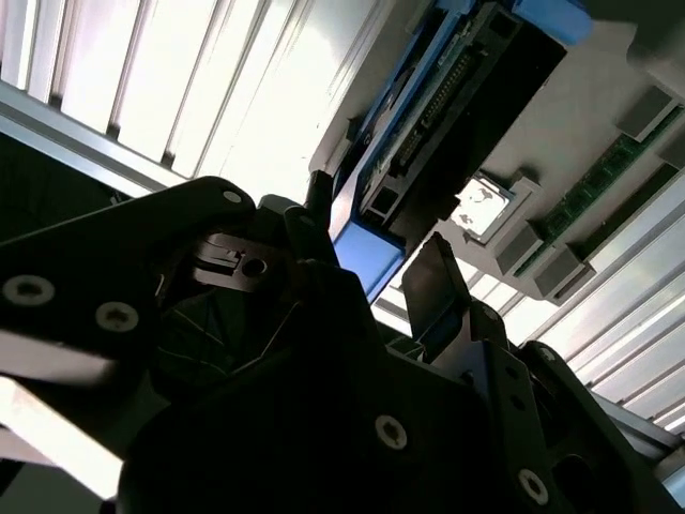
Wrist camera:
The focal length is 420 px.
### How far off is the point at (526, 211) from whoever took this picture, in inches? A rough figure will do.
11 in.

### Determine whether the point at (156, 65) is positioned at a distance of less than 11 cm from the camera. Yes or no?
No.

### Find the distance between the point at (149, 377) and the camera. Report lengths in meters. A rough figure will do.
0.07 m.

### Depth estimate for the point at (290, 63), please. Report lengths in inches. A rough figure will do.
10 in.

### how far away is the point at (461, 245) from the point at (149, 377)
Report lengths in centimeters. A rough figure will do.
26 cm.

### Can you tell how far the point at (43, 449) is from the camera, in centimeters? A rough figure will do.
6 cm.

